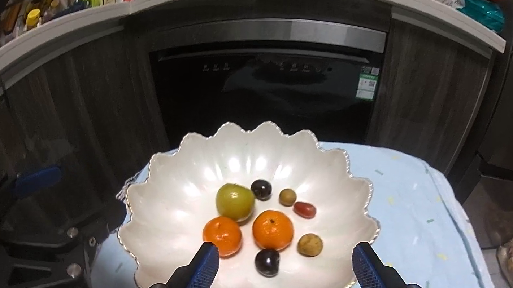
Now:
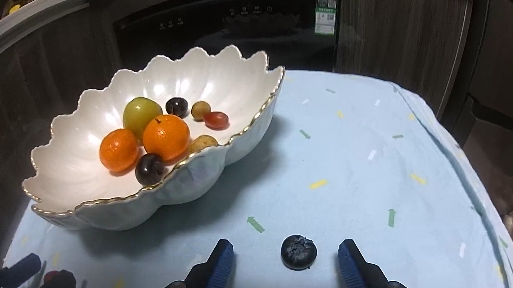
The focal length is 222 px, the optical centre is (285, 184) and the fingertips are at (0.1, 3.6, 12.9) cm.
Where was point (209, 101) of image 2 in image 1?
[292, 186]
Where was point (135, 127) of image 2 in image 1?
[234, 214]
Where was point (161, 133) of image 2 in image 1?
[274, 232]
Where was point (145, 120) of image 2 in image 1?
[242, 209]
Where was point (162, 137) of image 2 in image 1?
[276, 235]
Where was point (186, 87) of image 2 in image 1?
[263, 166]
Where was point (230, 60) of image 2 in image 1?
[305, 145]
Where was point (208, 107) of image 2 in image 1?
[295, 195]
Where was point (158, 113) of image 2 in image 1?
[252, 201]
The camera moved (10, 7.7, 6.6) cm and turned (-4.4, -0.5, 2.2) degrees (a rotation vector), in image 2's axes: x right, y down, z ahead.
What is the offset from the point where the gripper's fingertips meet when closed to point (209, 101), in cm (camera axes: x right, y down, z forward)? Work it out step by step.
In image 1: (292, 186)
Lens distortion: too large to triangulate
Depth by eye ≈ 25.3 cm
Right of the camera ≈ -9.5 cm
Down from the camera ≈ -10.4 cm
Offset = (right, down, depth) - fingertips = (-9.5, -10.4, 25.3) - (0.1, 3.6, 12.9) = (-9.6, -14.0, 12.4) cm
If I closed now, would that point be between the fingertips? no
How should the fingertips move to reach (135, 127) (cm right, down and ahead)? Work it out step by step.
In image 1: (234, 214)
Lens distortion: too large to triangulate
Depth by eye ≈ 18.2 cm
Right of the camera ≈ -15.1 cm
Down from the camera ≈ -5.7 cm
Offset = (right, down, depth) - fingertips = (-15.1, -5.7, 18.2) - (0.1, 3.6, 12.9) = (-15.2, -9.3, 5.3) cm
If I closed now, would that point be between the fingertips? no
